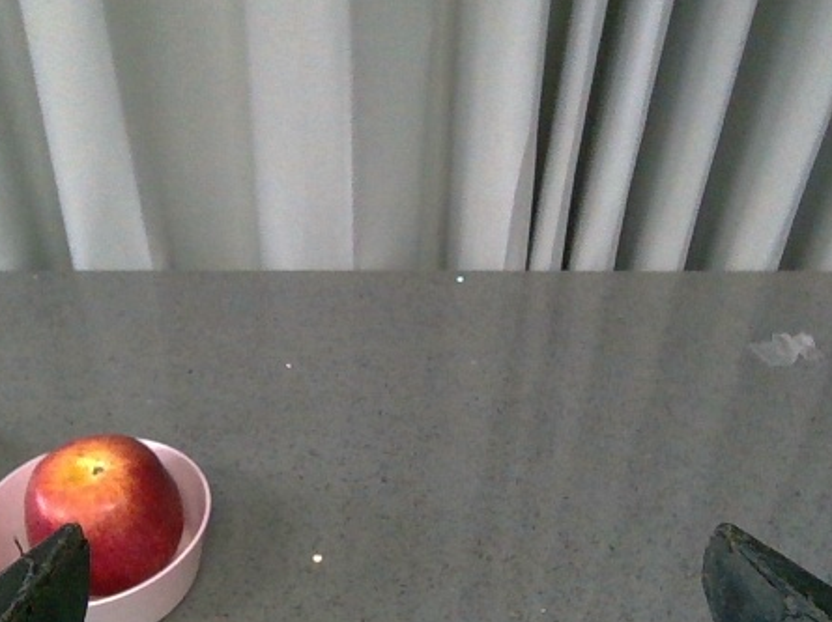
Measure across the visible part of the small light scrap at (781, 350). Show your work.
Physical span ≈ 5.7 cm
Endpoints: (748, 350), (817, 350)
Span in the image = 817 - 748 = 69 px
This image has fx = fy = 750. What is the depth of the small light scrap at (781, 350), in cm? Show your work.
Depth = focal length · physical span / span in the image = 750 · 5.7 / 69 = 62.0 cm
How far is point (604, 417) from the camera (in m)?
0.520
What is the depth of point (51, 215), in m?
0.734
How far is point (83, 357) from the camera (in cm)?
59.3
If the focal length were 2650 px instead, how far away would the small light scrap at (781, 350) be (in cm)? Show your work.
Depth = focal length · physical span / span in the image = 2650 · 5.7 / 69 = 218.9 cm
